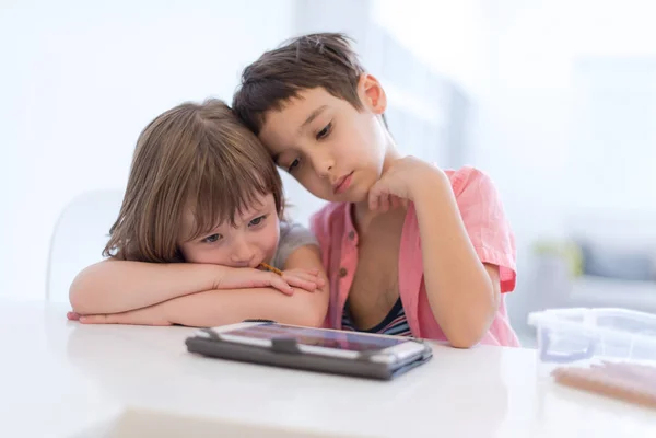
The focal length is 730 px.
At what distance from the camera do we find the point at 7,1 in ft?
3.72

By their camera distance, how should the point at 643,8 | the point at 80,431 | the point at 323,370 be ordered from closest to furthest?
1. the point at 80,431
2. the point at 323,370
3. the point at 643,8

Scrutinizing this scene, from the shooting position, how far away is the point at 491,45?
159 inches

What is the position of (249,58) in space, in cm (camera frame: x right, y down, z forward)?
(-22, -45, 203)

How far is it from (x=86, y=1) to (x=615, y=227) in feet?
11.3

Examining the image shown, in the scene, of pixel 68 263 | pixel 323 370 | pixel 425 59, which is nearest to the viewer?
pixel 323 370

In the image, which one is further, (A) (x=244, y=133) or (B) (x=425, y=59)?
(B) (x=425, y=59)

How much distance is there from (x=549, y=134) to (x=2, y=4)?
3.31 meters

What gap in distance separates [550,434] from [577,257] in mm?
3732

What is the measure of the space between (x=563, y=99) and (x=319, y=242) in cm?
313

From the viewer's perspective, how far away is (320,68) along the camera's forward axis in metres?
1.05

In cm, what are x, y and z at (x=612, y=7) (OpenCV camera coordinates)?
(153, -114, 391)

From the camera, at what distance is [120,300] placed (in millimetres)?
889

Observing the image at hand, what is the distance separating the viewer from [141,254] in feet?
3.24

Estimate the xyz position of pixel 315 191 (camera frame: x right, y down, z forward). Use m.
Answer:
(-0.02, -0.04, 1.07)

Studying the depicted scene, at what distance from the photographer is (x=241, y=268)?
0.97 m

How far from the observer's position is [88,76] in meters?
1.33

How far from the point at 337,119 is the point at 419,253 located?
22 cm

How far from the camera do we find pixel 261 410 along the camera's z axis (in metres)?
0.48

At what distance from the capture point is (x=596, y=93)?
13.3 feet

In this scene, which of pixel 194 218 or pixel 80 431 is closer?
pixel 80 431

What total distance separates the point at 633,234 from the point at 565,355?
3.69 meters

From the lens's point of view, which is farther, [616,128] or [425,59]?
[616,128]
